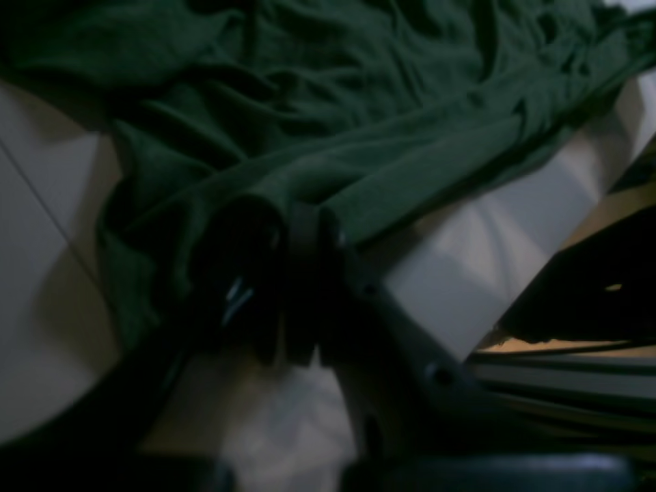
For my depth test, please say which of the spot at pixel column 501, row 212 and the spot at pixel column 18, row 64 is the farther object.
The spot at pixel column 501, row 212.
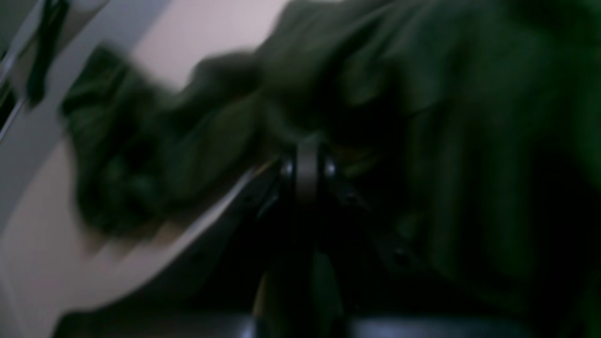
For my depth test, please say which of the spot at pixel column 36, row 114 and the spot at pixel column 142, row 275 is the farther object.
The spot at pixel column 36, row 114.
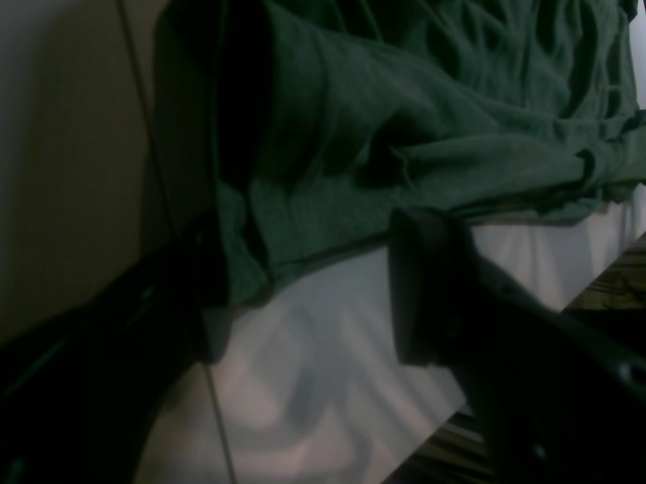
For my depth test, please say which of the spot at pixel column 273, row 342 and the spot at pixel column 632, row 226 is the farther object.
The spot at pixel column 632, row 226.
